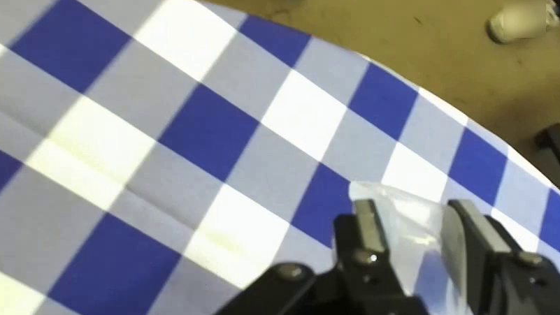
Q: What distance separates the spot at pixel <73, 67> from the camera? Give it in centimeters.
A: About 27.3 cm.
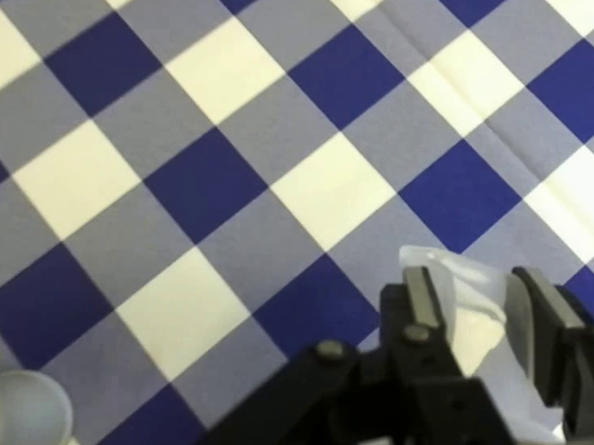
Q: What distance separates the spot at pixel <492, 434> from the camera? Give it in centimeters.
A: About 8.8 cm.
